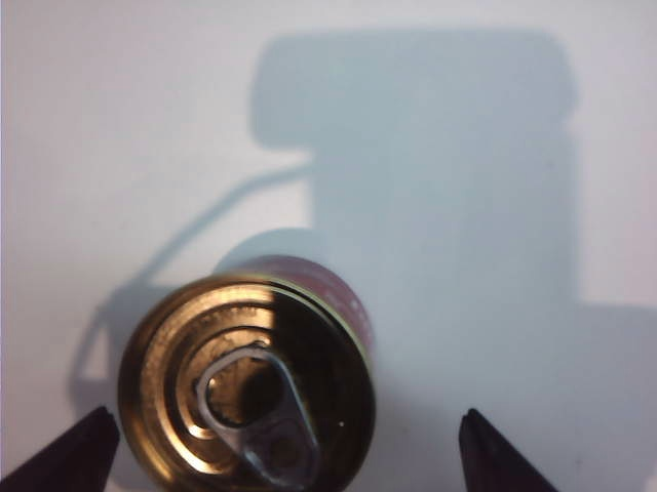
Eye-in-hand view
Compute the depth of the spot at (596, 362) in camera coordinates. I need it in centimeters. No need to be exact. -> 13 cm
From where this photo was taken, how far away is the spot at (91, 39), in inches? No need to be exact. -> 5 in
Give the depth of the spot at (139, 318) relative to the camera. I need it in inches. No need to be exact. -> 5 in
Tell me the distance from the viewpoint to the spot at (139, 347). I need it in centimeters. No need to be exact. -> 10 cm
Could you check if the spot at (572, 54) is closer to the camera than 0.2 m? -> yes
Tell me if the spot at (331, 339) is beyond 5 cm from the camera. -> yes
